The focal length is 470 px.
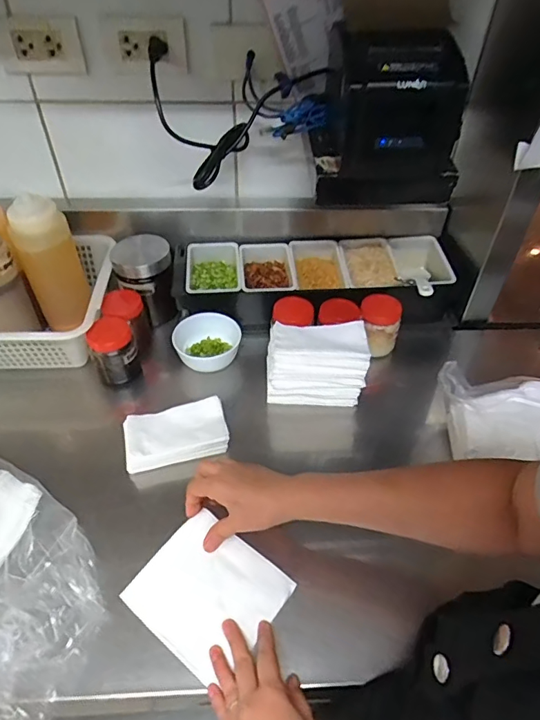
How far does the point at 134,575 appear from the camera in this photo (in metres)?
0.531

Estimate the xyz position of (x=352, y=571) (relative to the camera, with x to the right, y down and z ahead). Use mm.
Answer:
(96, 247, 552)

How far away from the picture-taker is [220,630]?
0.492 meters

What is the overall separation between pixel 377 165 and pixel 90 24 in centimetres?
43.2

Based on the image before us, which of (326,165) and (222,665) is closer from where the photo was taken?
(222,665)

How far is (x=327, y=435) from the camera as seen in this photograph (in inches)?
29.75

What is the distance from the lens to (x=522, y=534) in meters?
0.402

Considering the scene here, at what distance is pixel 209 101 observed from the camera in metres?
0.719

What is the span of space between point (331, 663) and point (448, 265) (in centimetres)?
64.4

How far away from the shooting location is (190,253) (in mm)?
839

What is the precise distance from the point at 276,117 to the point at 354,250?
268 mm

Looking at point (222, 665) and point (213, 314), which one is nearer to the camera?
point (222, 665)

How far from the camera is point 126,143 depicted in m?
0.750

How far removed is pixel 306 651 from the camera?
48.5 centimetres

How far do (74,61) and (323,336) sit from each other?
0.526 meters

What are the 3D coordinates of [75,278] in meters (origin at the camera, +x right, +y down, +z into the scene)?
(-0.296, -0.124, 0.723)

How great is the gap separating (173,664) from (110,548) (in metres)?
0.142

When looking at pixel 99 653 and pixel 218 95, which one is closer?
pixel 99 653

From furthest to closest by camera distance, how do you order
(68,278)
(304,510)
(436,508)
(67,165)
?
(67,165)
(68,278)
(304,510)
(436,508)

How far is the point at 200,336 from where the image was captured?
78.6 cm

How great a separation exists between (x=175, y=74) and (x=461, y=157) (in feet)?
1.572

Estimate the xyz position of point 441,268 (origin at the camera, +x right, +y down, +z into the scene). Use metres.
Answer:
(0.303, -0.162, 0.837)

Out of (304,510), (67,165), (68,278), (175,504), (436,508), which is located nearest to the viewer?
(436,508)
